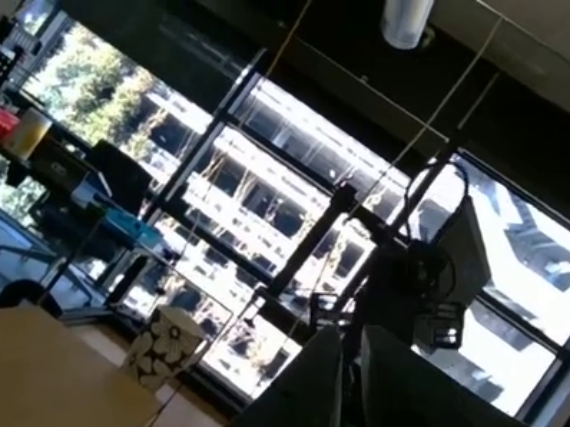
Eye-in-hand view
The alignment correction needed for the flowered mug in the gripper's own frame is 0.150 metres left and 0.186 metres down.
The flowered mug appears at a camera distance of 0.469 metres.
